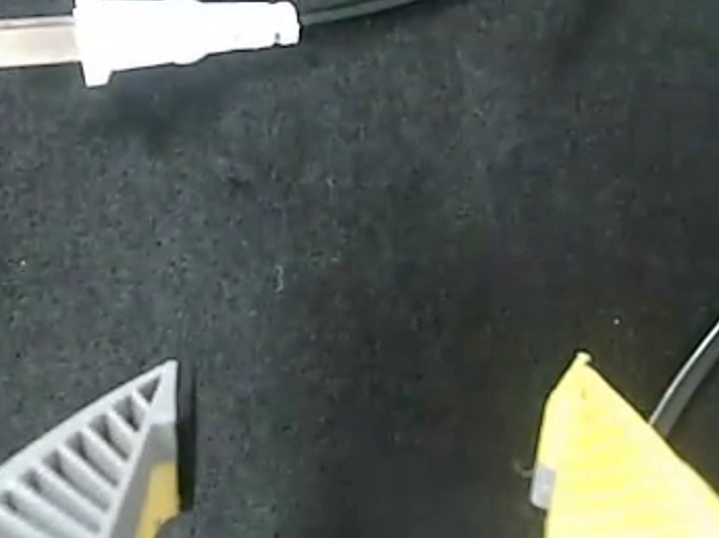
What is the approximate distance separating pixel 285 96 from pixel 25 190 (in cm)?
5.0

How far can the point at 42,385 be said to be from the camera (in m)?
0.163

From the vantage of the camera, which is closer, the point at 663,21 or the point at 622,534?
the point at 622,534

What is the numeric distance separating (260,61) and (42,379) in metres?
0.069

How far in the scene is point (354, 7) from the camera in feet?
0.562

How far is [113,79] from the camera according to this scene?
169 mm

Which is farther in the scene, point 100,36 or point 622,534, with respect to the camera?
point 100,36

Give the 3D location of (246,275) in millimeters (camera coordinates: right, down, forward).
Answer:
(-20, 1, 167)

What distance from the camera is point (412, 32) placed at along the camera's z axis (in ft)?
0.569

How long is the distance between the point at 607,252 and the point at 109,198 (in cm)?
8.9

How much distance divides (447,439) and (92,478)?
8.1 cm

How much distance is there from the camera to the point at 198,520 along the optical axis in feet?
0.533

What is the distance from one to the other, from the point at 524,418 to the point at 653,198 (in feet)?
0.147

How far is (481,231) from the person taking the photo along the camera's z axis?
0.561ft

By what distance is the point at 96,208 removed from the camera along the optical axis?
0.545ft

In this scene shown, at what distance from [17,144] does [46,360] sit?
4.0 centimetres

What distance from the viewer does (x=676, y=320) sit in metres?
0.172

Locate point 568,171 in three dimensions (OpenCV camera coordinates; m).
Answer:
(0.036, -0.017, 0.173)

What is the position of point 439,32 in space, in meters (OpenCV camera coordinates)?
(0.014, -0.043, 0.174)

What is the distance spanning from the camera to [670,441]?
17.0 centimetres
